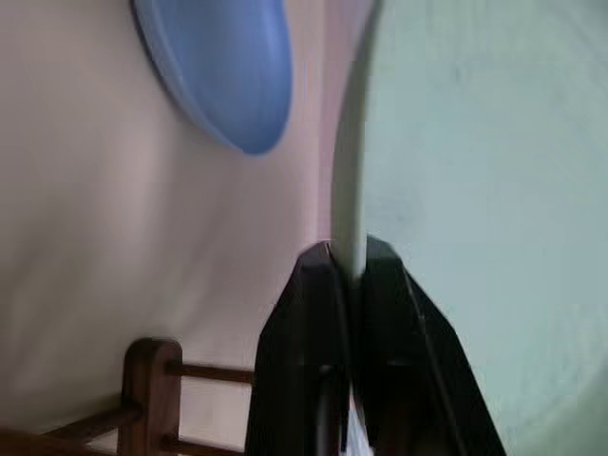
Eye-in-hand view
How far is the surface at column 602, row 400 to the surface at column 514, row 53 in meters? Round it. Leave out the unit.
0.14

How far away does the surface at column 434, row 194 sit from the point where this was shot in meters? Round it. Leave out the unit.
0.12

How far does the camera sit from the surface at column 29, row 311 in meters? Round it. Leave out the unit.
0.15

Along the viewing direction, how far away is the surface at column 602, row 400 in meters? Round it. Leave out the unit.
0.15

